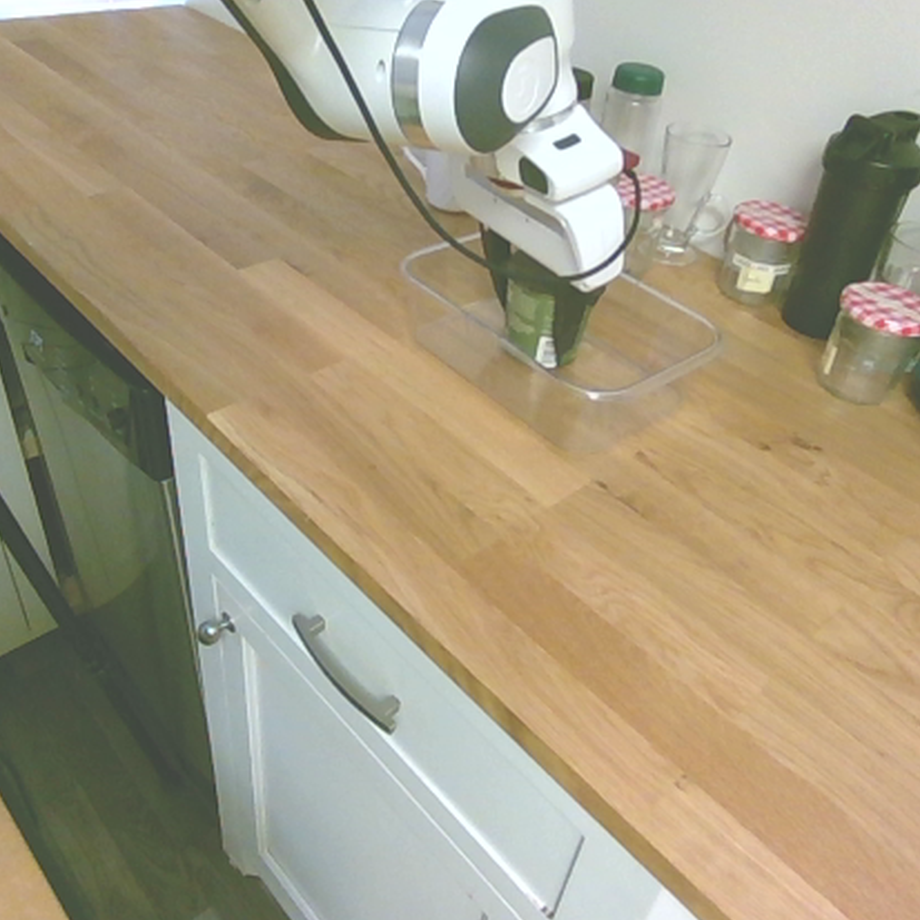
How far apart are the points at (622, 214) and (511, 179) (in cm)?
8.8
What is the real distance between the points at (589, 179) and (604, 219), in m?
0.03
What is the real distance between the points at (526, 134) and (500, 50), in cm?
11.5
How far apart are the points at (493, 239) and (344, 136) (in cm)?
20.8
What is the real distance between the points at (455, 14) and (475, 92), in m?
0.05
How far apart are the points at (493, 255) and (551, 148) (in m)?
0.17
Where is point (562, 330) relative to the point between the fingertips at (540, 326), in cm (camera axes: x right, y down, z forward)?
1.4, 1.0, -5.7
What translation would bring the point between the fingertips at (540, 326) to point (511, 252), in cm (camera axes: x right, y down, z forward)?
-2.8, -6.6, -1.2
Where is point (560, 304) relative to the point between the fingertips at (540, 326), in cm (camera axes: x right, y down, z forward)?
1.0, -1.1, -7.5
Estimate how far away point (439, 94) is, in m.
0.53
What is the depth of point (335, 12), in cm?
56.0
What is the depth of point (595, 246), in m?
0.65
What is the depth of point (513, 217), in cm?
71.5
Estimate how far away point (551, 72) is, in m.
0.57
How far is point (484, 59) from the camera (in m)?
0.52
